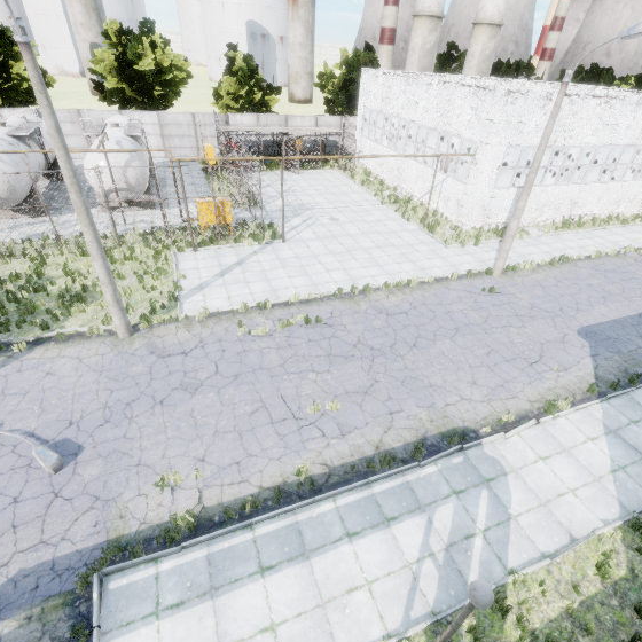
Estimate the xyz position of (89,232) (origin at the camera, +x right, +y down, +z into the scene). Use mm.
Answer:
(-6919, -2660, 11445)

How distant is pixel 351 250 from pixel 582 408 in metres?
13.3

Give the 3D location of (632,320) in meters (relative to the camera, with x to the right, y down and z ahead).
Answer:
(14.26, -0.02, 16.11)

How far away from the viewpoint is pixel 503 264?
60.5 feet

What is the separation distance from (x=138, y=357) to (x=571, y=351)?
16313 mm

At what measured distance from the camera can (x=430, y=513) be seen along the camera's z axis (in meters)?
8.77

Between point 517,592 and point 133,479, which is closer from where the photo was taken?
point 517,592

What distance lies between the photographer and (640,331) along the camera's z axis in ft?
50.5

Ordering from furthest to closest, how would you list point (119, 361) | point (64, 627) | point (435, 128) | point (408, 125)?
point (408, 125) > point (435, 128) > point (119, 361) > point (64, 627)

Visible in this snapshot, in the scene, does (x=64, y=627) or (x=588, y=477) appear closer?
(x=64, y=627)

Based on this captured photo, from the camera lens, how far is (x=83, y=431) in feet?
34.2

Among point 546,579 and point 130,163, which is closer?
point 546,579

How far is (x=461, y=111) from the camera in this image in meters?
22.6

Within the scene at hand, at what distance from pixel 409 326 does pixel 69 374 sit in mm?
12225

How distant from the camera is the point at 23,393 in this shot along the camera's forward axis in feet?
37.6

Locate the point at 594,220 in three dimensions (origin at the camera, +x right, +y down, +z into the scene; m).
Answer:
(19.97, -7.30, 25.95)

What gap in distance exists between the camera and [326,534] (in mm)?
8323

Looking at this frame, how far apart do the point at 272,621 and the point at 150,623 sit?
2276mm

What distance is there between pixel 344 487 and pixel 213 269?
12686 millimetres

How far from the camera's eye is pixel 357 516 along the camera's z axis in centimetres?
867

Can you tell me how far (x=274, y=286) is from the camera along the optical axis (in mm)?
17237

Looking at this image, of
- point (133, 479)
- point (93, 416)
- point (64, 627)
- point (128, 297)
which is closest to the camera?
point (64, 627)

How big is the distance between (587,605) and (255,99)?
41.2 meters
